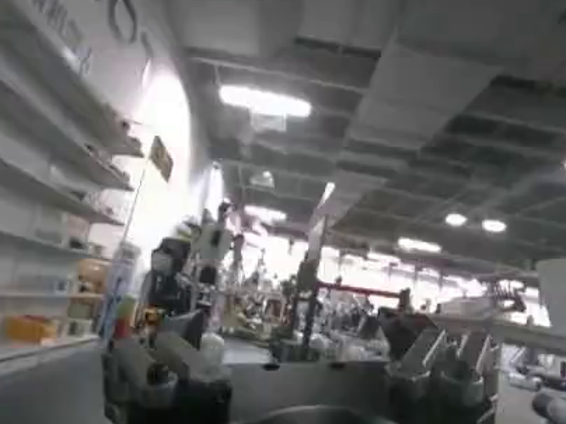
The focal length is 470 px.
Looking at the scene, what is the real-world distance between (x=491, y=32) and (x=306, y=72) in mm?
2371

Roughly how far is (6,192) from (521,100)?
197.60 inches

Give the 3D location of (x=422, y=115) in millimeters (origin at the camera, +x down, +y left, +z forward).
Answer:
(-1133, -1631, 5467)

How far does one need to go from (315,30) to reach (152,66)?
179.6 cm

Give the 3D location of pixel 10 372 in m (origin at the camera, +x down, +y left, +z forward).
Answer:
(1.025, 1.739, 2.901)

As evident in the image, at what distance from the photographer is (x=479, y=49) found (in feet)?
12.941

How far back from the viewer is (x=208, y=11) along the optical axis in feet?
15.725

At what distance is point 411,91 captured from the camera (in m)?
5.018

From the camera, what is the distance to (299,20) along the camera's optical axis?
16.250 feet

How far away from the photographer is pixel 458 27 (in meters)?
3.733

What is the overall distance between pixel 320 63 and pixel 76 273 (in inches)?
141.18

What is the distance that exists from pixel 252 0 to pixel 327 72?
145.2 cm

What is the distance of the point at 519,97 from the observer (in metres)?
5.111

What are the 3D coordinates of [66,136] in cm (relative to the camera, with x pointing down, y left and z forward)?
(-47.1, 135.1, 285.6)

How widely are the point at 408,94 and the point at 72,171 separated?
3496 mm

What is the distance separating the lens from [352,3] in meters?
4.409

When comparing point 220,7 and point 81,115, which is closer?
point 81,115

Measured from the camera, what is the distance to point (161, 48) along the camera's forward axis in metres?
5.064

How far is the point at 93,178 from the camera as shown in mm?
3932
